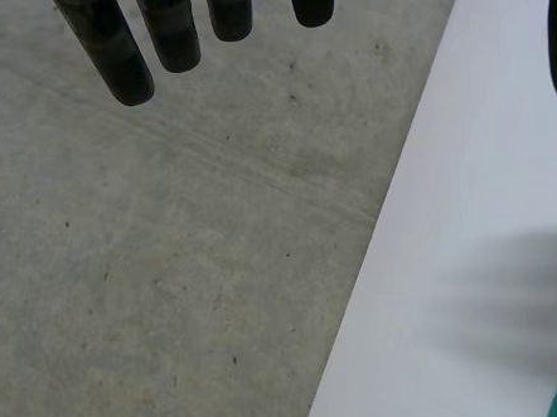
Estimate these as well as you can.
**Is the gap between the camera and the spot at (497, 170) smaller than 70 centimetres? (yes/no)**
yes

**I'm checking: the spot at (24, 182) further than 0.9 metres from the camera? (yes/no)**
no

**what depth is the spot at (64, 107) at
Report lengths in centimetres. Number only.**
55.4

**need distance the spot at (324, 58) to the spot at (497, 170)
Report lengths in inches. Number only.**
12.7

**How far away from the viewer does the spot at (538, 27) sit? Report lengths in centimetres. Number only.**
38.2

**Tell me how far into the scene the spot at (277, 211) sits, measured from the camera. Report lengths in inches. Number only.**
22.8

